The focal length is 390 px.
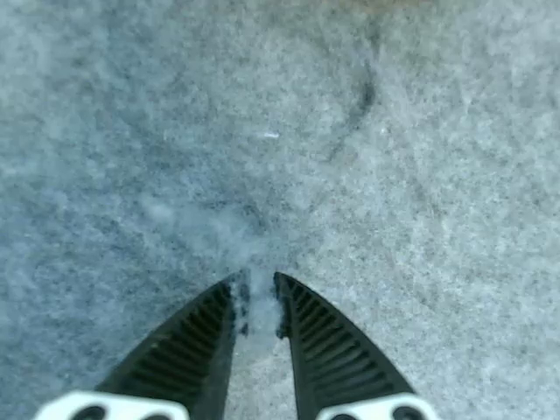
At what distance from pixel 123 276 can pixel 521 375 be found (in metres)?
0.143

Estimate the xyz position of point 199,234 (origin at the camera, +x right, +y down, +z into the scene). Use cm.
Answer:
(-2.9, 0.8, 12.9)

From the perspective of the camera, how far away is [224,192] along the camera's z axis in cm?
13.1

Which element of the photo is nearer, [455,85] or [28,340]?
[28,340]

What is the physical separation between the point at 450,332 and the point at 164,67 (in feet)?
0.441

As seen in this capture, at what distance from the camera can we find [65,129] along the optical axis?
12.4 centimetres

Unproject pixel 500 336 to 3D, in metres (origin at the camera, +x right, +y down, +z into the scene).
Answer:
(0.077, 0.046, 0.144)

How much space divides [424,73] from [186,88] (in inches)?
3.38

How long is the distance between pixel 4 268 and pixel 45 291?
0.014 metres

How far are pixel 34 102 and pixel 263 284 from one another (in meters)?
0.092

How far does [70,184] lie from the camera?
12.3cm

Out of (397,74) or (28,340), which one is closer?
(28,340)

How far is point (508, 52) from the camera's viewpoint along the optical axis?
15.3 cm

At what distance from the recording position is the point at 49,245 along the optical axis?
0.396ft

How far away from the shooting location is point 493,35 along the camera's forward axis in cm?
15.2

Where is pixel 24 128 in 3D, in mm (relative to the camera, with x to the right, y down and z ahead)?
(-82, -25, 122)

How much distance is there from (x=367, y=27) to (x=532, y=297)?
117mm

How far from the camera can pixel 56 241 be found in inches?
4.77

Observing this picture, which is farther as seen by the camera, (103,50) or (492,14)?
(492,14)

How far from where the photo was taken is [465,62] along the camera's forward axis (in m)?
0.149

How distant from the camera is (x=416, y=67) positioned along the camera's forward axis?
14.6 cm
